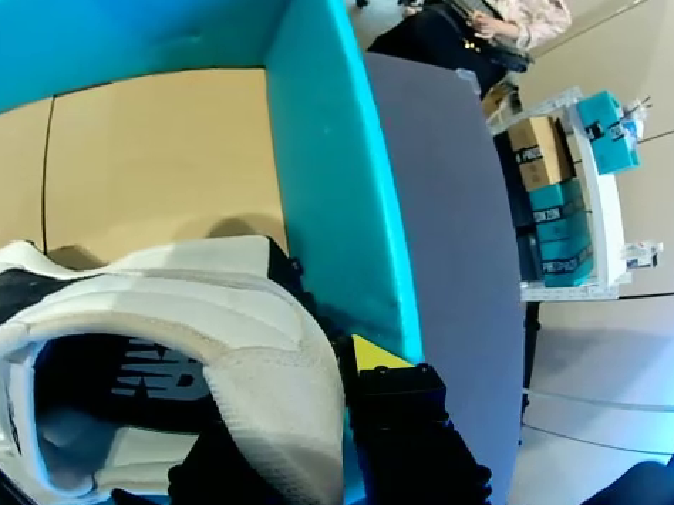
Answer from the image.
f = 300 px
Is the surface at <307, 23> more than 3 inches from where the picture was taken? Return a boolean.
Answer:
True
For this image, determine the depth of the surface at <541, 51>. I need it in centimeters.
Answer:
About 134.5 centimeters
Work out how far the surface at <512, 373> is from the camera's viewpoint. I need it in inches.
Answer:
About 14.2 inches
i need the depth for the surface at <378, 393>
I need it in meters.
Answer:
About 0.079 meters
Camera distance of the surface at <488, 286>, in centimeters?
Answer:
About 34.0 centimeters
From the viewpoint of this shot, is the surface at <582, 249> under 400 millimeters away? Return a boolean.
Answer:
False
